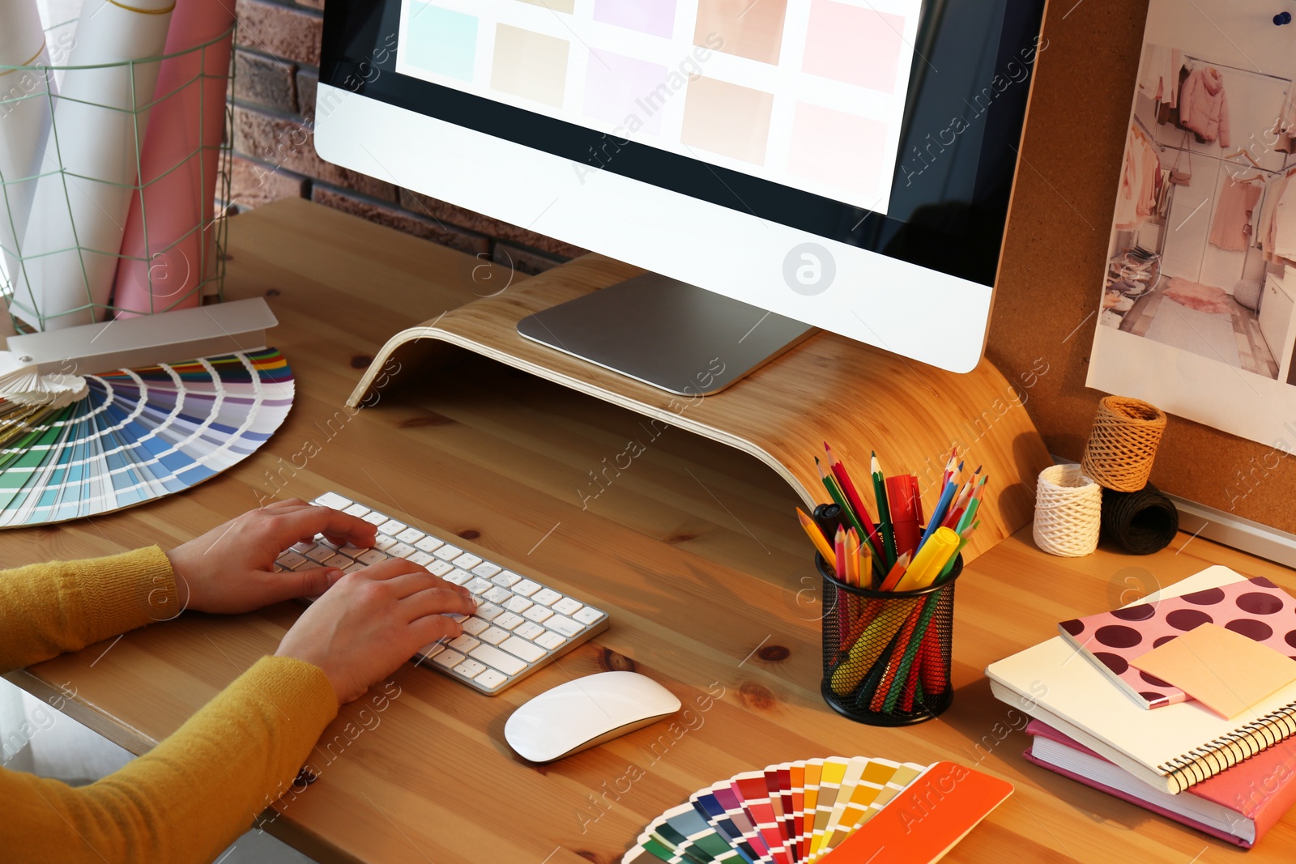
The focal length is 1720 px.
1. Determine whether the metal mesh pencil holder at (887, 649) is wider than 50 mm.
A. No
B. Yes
B. Yes
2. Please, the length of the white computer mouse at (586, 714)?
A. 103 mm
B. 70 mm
A. 103 mm
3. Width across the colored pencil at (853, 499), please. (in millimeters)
7 mm
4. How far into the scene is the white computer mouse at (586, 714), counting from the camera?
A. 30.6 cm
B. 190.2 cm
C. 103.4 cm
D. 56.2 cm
C. 103.4 cm
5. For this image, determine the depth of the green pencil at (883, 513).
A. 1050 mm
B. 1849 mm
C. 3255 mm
A. 1050 mm
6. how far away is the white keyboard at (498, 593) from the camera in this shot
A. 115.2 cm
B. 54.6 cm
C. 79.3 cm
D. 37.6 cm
A. 115.2 cm
